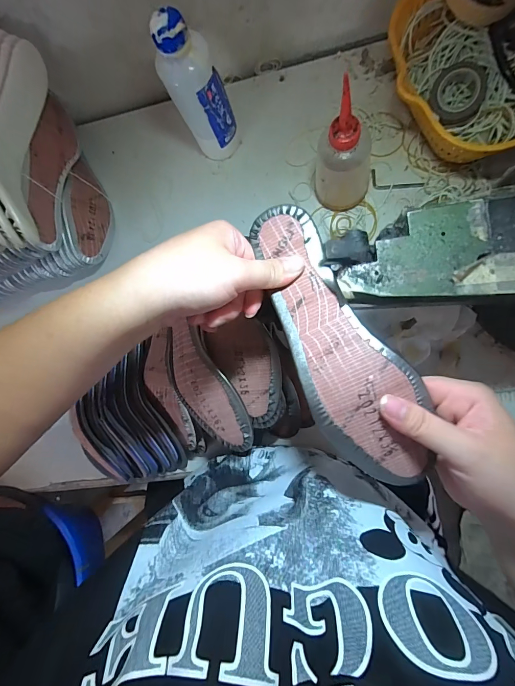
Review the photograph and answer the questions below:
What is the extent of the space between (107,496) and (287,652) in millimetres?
997

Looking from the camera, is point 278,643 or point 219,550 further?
point 219,550

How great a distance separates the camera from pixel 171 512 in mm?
284

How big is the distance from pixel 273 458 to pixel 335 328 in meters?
0.191

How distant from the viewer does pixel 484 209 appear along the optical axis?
0.246 metres

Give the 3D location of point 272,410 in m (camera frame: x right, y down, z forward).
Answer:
(0.016, 0.073, 0.374)

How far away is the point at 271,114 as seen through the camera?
45.5 centimetres

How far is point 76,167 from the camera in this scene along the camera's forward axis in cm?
45.0

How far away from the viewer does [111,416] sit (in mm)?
426

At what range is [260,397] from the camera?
1.220 ft

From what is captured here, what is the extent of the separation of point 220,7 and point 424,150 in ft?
0.917

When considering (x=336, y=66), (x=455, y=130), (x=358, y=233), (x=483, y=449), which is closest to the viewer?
(x=483, y=449)

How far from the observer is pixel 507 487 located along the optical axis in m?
0.208

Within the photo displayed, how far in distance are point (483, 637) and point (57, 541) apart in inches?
21.33

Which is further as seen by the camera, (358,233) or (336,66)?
(336,66)

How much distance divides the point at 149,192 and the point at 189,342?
0.807 feet

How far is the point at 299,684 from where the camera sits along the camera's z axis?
174mm

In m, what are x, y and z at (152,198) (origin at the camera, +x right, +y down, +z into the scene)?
(-0.145, -0.200, 0.476)

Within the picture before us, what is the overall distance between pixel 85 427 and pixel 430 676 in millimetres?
397

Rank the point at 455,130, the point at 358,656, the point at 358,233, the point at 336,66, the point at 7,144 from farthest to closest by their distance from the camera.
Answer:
the point at 336,66 > the point at 455,130 > the point at 7,144 > the point at 358,233 > the point at 358,656

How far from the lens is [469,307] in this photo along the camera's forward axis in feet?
1.322

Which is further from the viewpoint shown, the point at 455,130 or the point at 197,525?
the point at 455,130

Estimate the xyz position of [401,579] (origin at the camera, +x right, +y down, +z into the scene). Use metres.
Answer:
(0.086, 0.142, 0.206)
